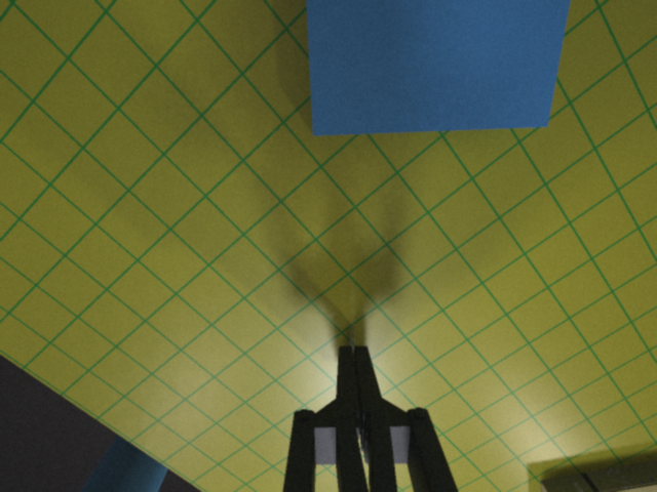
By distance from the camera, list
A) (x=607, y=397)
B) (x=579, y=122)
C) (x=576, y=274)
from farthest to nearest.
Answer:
(x=607, y=397), (x=576, y=274), (x=579, y=122)

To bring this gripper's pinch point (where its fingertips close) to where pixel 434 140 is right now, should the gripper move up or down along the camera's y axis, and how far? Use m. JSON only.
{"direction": "up", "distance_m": 0.101}

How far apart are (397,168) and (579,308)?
0.377 ft

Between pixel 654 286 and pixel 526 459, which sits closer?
pixel 654 286

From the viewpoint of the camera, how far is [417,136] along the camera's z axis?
13.3 cm

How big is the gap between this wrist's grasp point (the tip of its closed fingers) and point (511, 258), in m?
0.090

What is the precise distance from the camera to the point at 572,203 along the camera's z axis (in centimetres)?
14.3

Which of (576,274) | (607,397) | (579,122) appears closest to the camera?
(579,122)

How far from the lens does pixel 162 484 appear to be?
1282mm

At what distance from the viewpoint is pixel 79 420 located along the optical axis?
116.7 centimetres

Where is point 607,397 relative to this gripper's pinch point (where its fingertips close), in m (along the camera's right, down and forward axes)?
(0.140, 0.024, 0.017)

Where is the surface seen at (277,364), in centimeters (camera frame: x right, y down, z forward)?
(-2.6, 6.1, 17.0)

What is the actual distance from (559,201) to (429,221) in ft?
0.184

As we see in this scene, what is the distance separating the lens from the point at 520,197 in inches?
5.59

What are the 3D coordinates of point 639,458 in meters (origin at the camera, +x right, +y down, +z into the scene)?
(0.185, 0.127, 0.197)

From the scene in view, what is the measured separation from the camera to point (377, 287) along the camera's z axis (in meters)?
0.156

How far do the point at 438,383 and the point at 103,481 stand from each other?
470 millimetres

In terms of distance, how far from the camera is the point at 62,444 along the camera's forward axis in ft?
3.948

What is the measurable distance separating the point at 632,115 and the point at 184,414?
9.86 inches

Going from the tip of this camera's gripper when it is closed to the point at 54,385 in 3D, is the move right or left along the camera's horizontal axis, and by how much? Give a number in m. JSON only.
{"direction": "left", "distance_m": 0.155}

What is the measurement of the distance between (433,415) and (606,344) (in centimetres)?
9.5

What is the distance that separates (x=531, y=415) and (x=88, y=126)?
0.256 metres

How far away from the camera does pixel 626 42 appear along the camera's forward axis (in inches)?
4.83

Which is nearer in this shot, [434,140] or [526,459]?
[434,140]

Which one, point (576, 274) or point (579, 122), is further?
point (576, 274)

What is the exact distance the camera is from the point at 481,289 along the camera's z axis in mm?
157

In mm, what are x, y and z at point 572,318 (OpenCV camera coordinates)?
(120, 36, 163)
